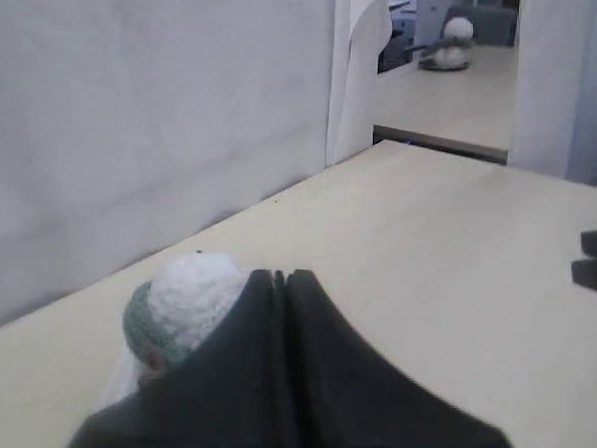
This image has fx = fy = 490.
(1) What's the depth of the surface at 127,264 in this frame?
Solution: 77.4 cm
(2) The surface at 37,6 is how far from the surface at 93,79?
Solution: 10.6 cm
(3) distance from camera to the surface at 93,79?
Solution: 64.4 cm
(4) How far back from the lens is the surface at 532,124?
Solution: 103.0 cm
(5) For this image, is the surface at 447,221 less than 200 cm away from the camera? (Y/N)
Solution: Y
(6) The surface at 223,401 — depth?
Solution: 6.2 cm
